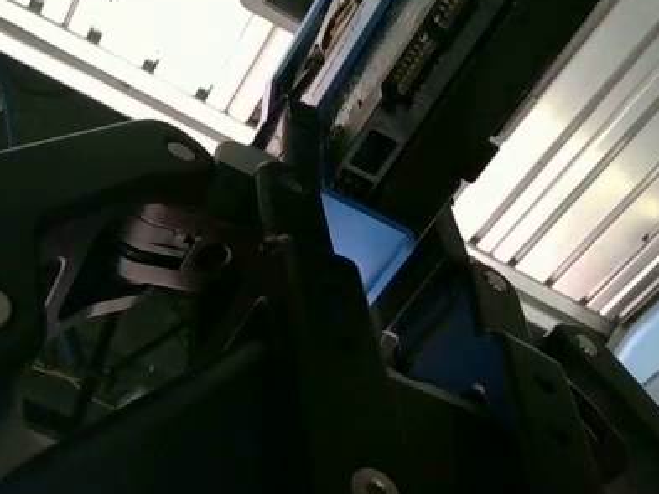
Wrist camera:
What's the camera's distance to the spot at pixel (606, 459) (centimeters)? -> 10.6 centimeters or so.
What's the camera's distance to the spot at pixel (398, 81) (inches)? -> The spot at pixel (398, 81) sits about 4.9 inches away.
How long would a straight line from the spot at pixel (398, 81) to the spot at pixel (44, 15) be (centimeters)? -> Roughly 37.6 centimeters.
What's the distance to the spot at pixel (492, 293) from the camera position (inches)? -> 4.8 inches or so.
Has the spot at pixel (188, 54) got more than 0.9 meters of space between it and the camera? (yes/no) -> No
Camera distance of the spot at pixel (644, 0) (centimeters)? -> That's 43.2 centimeters.
